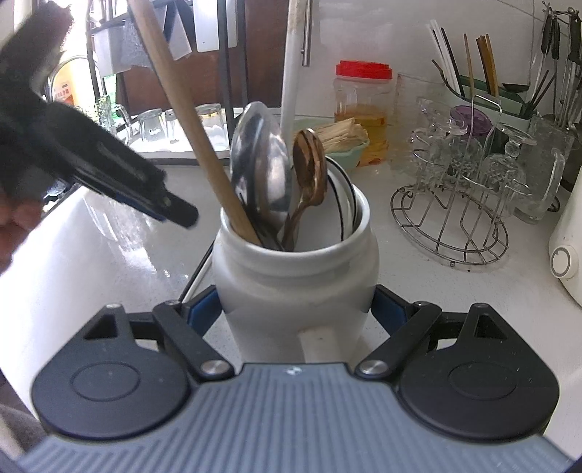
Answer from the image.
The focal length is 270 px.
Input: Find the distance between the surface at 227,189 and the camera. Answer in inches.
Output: 3.6 in
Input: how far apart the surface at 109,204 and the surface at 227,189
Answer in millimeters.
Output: 376 mm
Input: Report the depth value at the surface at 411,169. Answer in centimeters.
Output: 40.9 cm
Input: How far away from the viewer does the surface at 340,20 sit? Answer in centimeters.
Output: 36.9 cm
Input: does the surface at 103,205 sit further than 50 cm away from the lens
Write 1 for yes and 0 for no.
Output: 0
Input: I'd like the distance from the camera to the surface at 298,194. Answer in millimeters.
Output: 100 mm
